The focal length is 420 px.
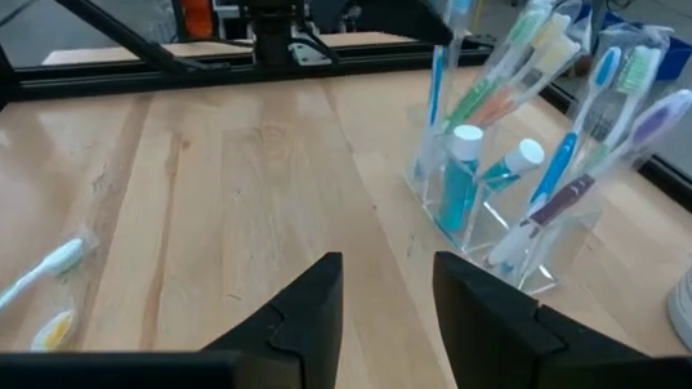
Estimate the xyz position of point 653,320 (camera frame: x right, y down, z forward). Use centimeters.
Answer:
(23.0, 9.4, 30.7)

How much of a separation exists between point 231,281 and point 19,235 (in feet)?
0.657

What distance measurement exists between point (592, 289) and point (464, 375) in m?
0.302

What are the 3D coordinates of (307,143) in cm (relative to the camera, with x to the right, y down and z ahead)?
(-4.5, -5.9, 48.6)

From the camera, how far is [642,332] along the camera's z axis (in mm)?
299

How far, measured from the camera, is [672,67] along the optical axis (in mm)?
2644

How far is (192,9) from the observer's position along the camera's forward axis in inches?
95.76

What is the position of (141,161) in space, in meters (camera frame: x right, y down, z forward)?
(-0.222, -0.036, 0.451)

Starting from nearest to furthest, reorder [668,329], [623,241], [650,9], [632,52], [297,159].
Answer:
[632,52]
[668,329]
[623,241]
[297,159]
[650,9]

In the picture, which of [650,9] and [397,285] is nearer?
[397,285]

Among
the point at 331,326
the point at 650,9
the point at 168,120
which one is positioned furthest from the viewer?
the point at 650,9

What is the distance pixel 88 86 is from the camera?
21.97 inches

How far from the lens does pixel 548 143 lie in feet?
1.629

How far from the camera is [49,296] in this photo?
0.313 m

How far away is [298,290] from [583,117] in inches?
11.23

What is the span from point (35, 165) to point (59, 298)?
20.3cm

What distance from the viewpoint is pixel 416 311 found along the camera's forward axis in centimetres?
31.0

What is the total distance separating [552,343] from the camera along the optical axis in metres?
0.061

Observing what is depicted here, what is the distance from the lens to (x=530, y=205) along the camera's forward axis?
0.302 m

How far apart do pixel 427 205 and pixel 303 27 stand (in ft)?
1.180

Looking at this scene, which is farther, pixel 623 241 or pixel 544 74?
pixel 623 241

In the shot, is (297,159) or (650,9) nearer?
(297,159)

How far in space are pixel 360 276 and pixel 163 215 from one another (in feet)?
0.631
